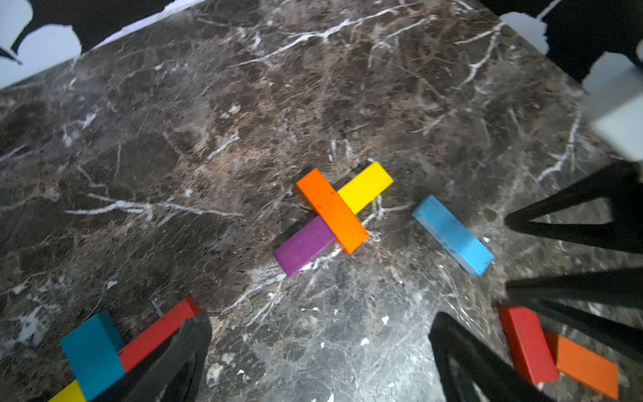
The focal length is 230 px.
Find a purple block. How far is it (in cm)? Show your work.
Location: (304, 245)
Edges: (281, 266), (328, 226)
Size in pixels = √((328 − 281)² + (266 − 226)²) = 62 px
Real size ≈ 5.9 cm
Distance from the camera = focal length × real size ÷ size in pixels = 230 × 5.9 ÷ 62 = 21.9 cm
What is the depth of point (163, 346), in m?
0.07
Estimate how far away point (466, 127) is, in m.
0.31
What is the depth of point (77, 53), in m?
0.28
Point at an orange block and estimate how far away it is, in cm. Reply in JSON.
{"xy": [332, 210], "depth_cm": 23.6}
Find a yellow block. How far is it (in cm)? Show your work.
Location: (365, 188)
Edges: (346, 203), (385, 170)
Size in pixels = √((385 − 346)² + (203 − 170)²) = 51 px
Real size ≈ 5.9 cm
Distance from the camera = focal length × real size ÷ size in pixels = 230 × 5.9 ÷ 51 = 26.6 cm
